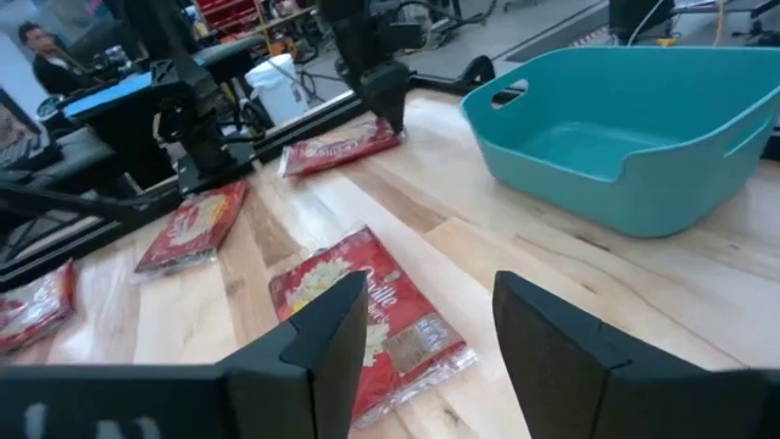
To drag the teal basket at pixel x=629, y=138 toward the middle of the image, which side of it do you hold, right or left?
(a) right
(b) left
b
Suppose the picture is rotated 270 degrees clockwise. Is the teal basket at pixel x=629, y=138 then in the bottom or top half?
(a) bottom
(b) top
b
